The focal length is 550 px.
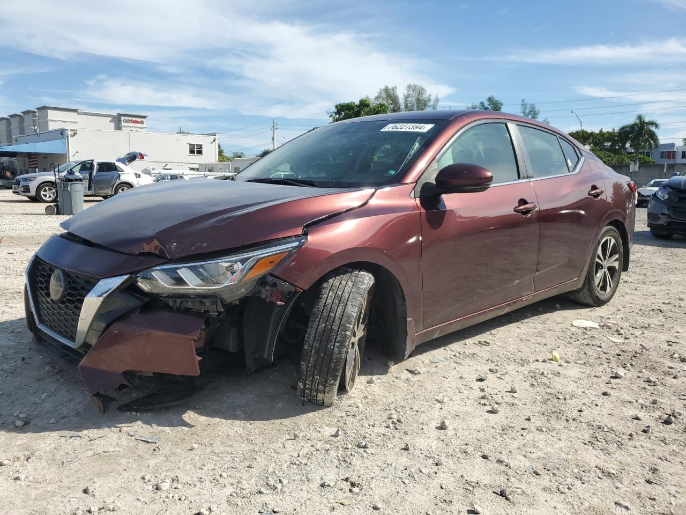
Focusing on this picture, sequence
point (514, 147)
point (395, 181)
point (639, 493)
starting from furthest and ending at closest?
point (514, 147), point (395, 181), point (639, 493)

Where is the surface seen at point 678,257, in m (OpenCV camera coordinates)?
(5.01, 0.00, 8.23)

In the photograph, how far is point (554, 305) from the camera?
16.7 ft

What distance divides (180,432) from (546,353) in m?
2.51

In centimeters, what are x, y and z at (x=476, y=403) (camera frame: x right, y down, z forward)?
(73, 80, 301)

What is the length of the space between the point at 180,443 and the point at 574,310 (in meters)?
3.75

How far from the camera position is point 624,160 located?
217 feet

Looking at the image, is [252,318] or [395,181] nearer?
[252,318]

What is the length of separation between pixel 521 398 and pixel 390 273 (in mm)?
1026

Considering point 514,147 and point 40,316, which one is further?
point 514,147

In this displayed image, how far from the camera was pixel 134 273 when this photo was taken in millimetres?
2475

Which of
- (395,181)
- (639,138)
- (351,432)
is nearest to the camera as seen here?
(351,432)

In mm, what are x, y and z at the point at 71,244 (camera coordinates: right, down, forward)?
(-1418, -66, 2877)

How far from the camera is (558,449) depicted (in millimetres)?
2525

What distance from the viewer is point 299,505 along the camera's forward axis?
207 cm

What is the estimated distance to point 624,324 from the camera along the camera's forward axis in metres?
4.53

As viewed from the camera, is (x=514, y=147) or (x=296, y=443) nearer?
(x=296, y=443)

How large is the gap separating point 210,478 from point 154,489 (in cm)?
22

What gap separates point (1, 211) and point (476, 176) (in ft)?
58.9

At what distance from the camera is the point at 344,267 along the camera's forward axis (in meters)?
2.83

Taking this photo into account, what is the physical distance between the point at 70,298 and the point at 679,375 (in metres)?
3.57

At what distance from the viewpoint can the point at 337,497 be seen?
83.8 inches

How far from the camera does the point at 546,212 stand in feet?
13.1
